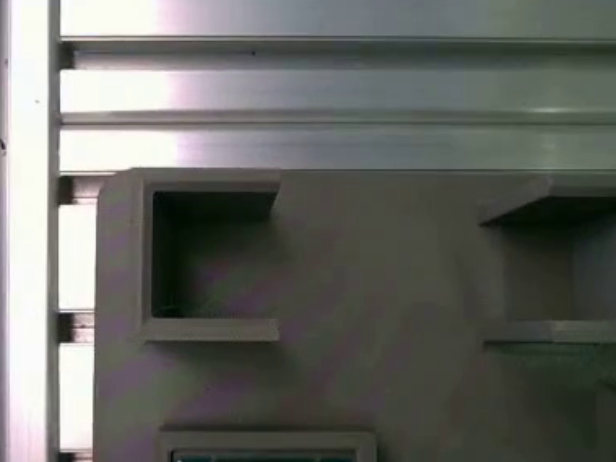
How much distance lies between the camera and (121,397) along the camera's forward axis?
0.170 meters

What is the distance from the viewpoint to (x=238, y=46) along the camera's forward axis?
197mm

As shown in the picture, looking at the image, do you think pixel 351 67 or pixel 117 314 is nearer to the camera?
pixel 117 314

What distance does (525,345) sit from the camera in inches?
7.36

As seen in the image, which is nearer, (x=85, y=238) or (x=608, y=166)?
(x=85, y=238)

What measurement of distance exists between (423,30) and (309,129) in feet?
0.149

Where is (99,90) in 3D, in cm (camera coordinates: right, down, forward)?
(-6.1, -4.1, 18.9)

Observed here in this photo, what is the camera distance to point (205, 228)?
0.181 m

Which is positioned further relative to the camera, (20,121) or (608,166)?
(608,166)

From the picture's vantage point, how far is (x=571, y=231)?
192 millimetres

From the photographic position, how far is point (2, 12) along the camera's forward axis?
188mm

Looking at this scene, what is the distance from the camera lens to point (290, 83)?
19.6 cm

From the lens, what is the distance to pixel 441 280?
0.614 ft

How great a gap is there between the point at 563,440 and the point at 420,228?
0.072 meters

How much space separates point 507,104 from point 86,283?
135mm

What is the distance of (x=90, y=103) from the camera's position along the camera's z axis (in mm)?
188

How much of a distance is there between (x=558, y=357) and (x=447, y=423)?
0.037 m

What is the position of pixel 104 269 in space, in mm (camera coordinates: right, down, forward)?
(-57, 11, 175)

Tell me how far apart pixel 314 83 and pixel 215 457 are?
11.1 cm

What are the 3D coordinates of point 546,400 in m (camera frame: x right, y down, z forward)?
(0.067, 0.048, 0.186)
